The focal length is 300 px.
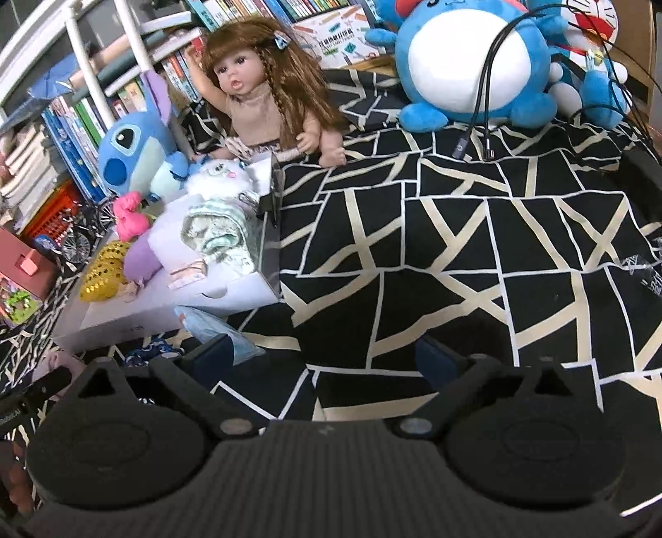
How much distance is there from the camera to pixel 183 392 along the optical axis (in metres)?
0.07

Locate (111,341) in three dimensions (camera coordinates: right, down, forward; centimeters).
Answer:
(-21.6, 7.8, 24.8)

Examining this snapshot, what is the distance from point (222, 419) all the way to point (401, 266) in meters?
0.18

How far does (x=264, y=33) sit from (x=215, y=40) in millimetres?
62

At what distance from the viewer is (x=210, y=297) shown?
0.703 feet

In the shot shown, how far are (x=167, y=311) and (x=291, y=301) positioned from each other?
0.10 m

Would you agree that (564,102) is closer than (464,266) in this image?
No

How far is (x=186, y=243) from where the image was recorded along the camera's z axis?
0.26 meters

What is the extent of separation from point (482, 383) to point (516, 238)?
0.551 ft

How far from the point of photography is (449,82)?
0.28 metres

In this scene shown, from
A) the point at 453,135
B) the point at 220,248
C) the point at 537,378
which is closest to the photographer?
the point at 537,378

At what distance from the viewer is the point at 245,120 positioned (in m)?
0.37

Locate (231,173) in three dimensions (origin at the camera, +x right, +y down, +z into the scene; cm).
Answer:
(-11.2, -10.4, 33.6)

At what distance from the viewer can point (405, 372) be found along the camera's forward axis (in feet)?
0.53

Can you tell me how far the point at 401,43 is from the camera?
30.4 cm

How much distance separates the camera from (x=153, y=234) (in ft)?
0.90

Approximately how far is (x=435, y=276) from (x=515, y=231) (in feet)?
0.25

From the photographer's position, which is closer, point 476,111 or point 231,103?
point 476,111

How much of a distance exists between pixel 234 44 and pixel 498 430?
400 millimetres

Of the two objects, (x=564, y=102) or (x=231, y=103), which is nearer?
(x=564, y=102)

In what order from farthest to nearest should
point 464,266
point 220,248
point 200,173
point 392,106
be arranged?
1. point 392,106
2. point 200,173
3. point 220,248
4. point 464,266

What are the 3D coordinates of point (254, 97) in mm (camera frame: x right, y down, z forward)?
(-92, -211, 344)

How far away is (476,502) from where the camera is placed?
0.03 m
